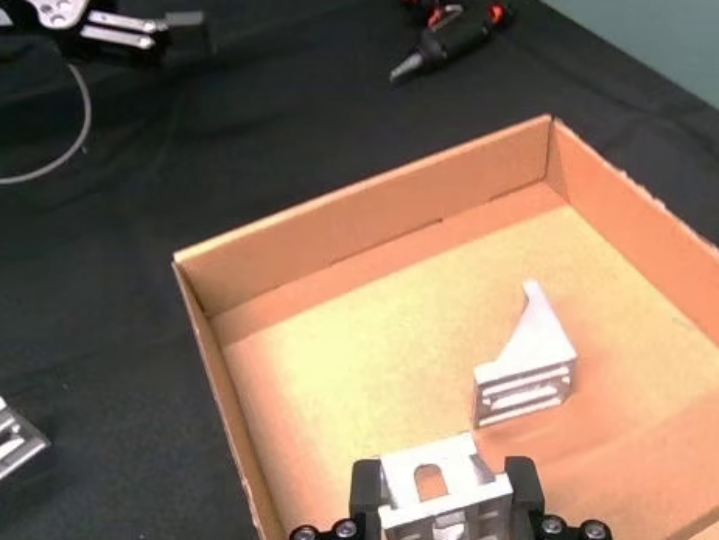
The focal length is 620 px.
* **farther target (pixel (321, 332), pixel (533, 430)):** Pixel (321, 332).
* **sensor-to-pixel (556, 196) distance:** 33.1 cm.
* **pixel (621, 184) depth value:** 28.2 cm.
